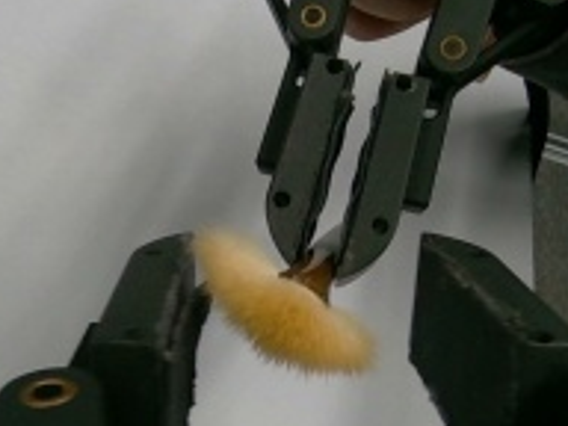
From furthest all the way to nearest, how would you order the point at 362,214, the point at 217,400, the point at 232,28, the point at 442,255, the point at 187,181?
1. the point at 232,28
2. the point at 187,181
3. the point at 217,400
4. the point at 362,214
5. the point at 442,255

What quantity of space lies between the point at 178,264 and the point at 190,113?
237 millimetres

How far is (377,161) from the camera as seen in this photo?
0.125m

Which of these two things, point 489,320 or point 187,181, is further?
point 187,181

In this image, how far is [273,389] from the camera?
23.3 cm

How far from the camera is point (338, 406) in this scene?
23.4 cm

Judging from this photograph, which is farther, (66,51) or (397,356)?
(66,51)

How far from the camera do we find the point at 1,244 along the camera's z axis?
248mm

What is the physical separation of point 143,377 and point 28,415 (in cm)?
1.3

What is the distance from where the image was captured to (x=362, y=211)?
0.405 ft

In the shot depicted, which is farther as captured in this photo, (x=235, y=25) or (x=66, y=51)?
(x=235, y=25)

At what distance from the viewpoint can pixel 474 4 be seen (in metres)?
0.133

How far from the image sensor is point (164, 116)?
313 millimetres

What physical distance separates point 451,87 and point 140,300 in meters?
0.083

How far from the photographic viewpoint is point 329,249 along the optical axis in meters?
0.129

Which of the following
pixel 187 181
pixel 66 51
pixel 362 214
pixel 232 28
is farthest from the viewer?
pixel 232 28

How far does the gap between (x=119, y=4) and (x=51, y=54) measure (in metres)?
0.059

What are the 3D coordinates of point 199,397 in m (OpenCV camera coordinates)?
(-0.030, 0.066, 0.225)

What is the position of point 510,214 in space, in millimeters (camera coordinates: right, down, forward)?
(110, 1, 319)

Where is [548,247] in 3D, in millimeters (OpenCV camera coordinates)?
(487, 64, 1206)

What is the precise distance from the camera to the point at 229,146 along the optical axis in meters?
0.309

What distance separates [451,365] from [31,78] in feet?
0.920

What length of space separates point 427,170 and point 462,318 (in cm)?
5.0
